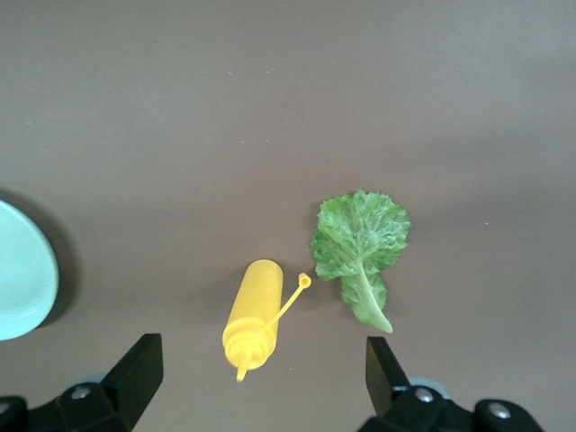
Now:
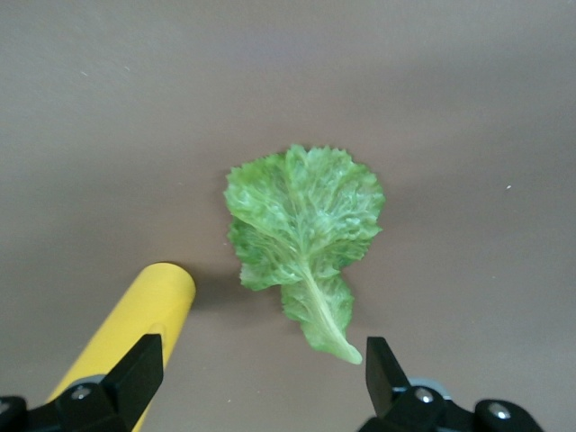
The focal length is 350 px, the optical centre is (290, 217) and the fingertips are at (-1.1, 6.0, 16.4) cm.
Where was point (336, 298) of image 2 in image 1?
[377, 288]
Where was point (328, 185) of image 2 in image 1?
[377, 215]
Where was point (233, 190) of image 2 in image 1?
[322, 214]
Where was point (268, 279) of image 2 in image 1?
[335, 272]
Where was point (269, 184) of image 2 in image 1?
[341, 213]
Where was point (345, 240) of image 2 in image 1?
[385, 250]
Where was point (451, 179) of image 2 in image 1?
[451, 216]
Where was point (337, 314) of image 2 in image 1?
[377, 299]
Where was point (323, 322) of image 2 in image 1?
[369, 302]
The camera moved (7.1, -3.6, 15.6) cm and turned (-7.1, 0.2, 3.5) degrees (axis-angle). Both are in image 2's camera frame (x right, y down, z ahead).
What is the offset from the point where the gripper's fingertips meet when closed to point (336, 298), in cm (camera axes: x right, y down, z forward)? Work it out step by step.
Same point in image 1: (377, 288)
Lens distortion: small
Corrected for the turn = (377, 288) rotated by (7.1, -0.2, -3.5) degrees = (377, 238)
Shift in y = 238 - 298 = -60 px
Pixels from centre = 238 - 217 = 21 px
Depth = (focal length * move down - pixels from centre * move ahead) / shift = (350 * (-3.6) - 21 * 15.6) / (-60) = (-1260 - 327.6) / (-60) = -1587.6 / (-60) = 26.5 cm
Right of the camera = (x - centre x) * depth / focal length = (336 - 290) * 26.5 / 350 = 3.5 cm
Down from the camera = (y - centre y) * depth / focal length = (298 - 217) * 26.5 / 350 = 6.1 cm
Offset = (right, down, depth) - fingertips = (3.5, 6.1, 26.5) - (-1.1, 6.0, 16.4) = (4.6, 0.1, 10.1) cm
Is that point where the fingertips would close? no
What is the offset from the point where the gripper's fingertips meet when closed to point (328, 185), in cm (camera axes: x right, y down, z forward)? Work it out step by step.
Same point in image 1: (377, 215)
Lens distortion: small
Corrected for the turn = (377, 215) rotated by (7.1, -0.2, -3.5) degrees = (375, 166)
Shift in x = 375 - 328 = 47 px
Pixels from centre = 375 - 290 = 85 px
Depth = (focal length * move right - pixels from centre * move ahead) / shift = (350 * 7.1 - 85 * 15.6) / 47 = (2485 - 1326) / 47 = 1159 / 47 = 24.7 cm
Right of the camera = (x - centre x) * depth / focal length = (328 - 290) * 24.7 / 350 = 2.7 cm
Down from the camera = (y - centre y) * depth / focal length = (185 - 217) * 24.7 / 350 = -2.3 cm
Offset = (right, down, depth) - fingertips = (2.7, -2.3, 24.7) - (-1.1, 6.0, 16.4) = (3.8, -8.3, 8.3) cm
Is that point where the fingertips would close? no
